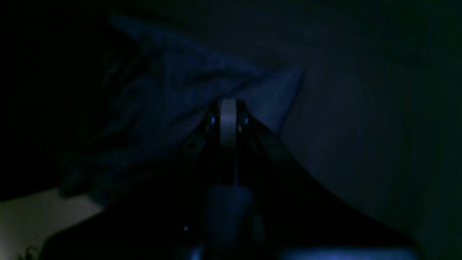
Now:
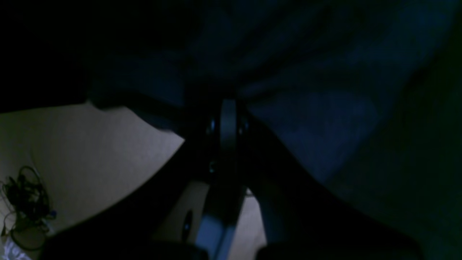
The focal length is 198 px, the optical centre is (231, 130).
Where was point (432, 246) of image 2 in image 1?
out of view
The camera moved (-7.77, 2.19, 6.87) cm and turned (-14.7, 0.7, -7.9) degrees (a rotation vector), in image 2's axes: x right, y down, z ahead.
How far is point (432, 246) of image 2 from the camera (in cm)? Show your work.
Match in image 1: out of view, so can't triangulate
Depth ~ 16.6 cm
